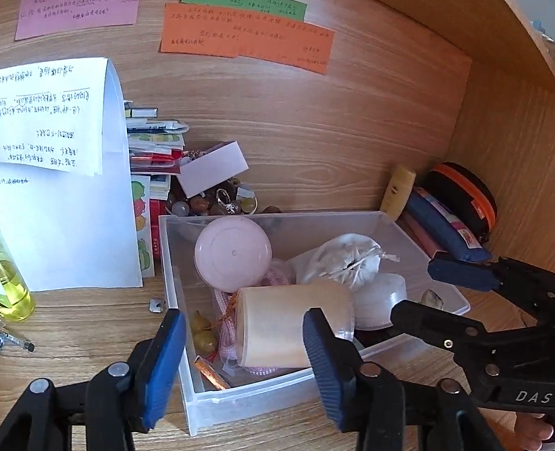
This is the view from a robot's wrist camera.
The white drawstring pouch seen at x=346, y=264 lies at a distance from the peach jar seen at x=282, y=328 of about 4.4 inches.
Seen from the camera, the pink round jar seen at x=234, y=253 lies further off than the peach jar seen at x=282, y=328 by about 2.3 inches.
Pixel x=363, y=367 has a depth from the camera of 3.0 inches.
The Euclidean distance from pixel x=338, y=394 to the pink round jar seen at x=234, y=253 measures 6.2 inches.
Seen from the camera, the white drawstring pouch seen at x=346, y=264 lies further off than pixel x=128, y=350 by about 2.2 inches.
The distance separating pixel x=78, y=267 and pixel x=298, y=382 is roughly 8.6 inches.
